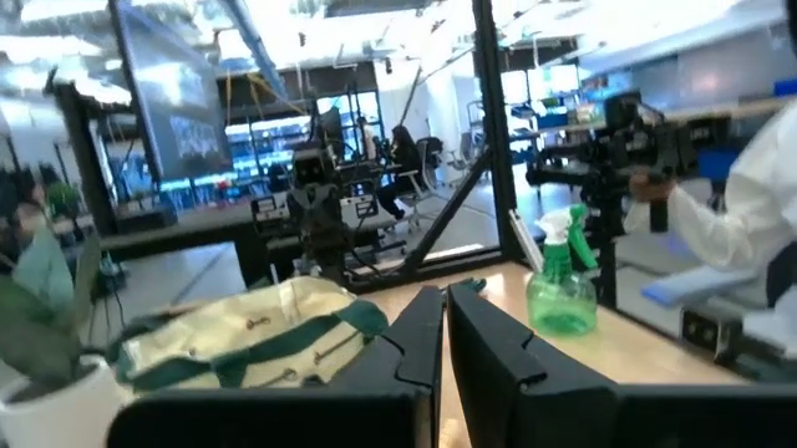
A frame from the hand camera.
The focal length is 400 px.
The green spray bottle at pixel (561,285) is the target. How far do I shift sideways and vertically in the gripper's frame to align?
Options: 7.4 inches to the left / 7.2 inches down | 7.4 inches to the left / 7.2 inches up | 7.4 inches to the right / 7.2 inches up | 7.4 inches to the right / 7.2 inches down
7.4 inches to the right / 7.2 inches down
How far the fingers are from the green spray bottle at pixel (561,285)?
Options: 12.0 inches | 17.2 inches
17.2 inches
